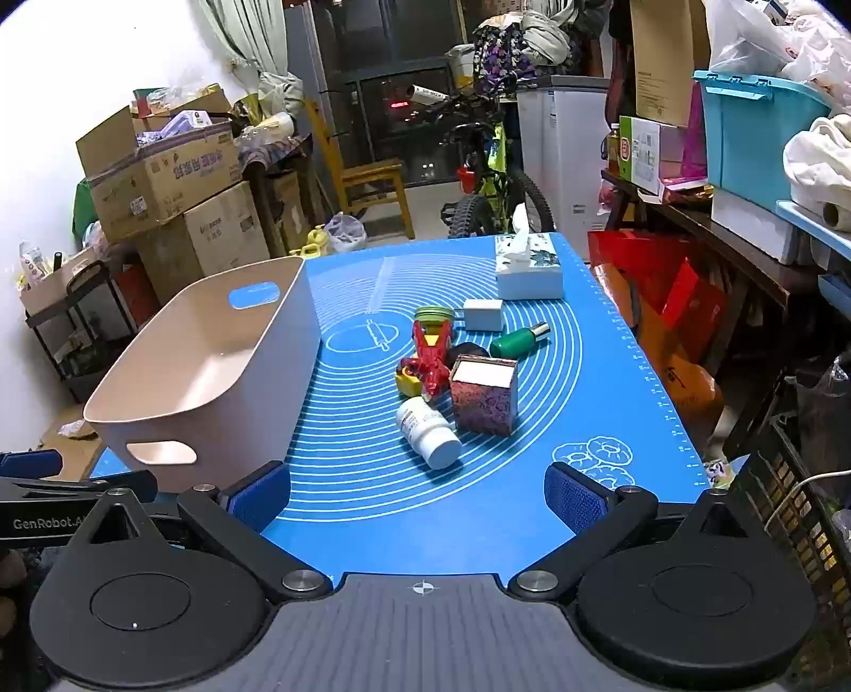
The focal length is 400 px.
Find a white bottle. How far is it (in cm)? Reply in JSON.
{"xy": [424, 426], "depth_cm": 33.2}
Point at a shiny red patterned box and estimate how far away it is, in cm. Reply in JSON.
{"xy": [483, 385], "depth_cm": 32.9}
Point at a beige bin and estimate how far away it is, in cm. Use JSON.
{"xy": [219, 400], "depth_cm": 26.6}
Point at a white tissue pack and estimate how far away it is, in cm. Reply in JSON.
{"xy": [527, 260], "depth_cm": 51.7}
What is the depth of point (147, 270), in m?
1.041
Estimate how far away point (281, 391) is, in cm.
36.2
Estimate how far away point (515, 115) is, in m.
1.785
